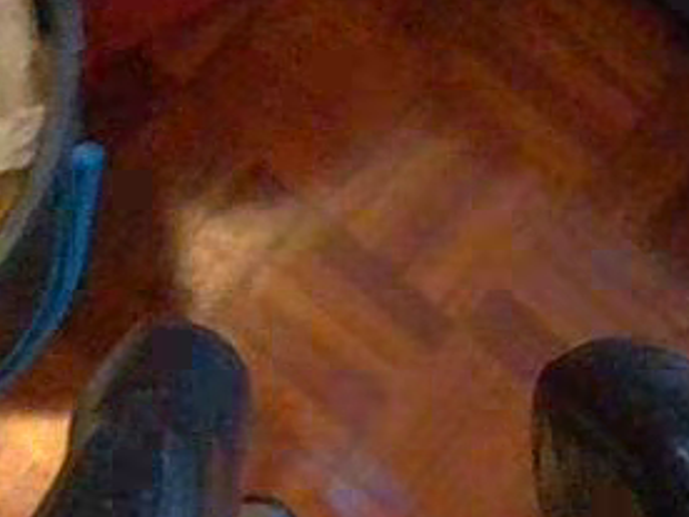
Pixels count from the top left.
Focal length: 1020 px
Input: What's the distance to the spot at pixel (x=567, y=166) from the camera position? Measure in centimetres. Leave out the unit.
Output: 65.1
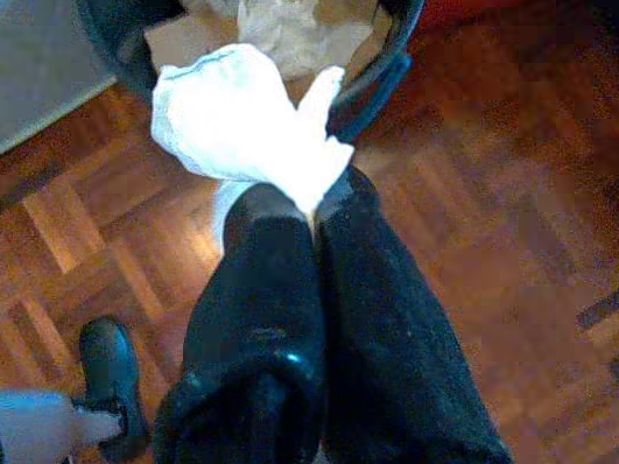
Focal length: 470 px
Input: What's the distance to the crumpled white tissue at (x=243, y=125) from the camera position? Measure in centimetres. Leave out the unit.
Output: 8.7
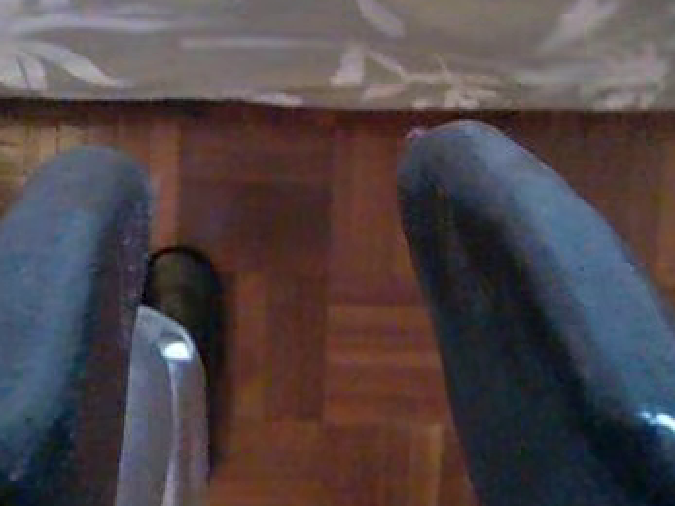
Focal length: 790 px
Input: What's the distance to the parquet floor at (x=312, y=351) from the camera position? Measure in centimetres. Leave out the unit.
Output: 69.6
